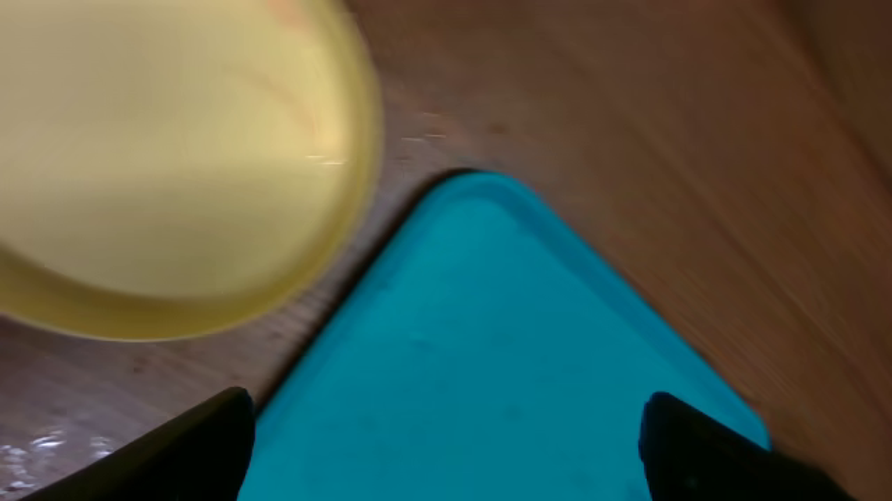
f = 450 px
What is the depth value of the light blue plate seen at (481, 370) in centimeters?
The z-distance from the camera to the light blue plate is 30.3 centimetres.
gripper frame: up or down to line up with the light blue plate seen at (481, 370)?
In the gripper's own frame, pointing straight at the light blue plate seen at (481, 370) requires the gripper to move down.
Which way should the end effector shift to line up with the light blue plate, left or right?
Relative to my fingers, the light blue plate is on my right.
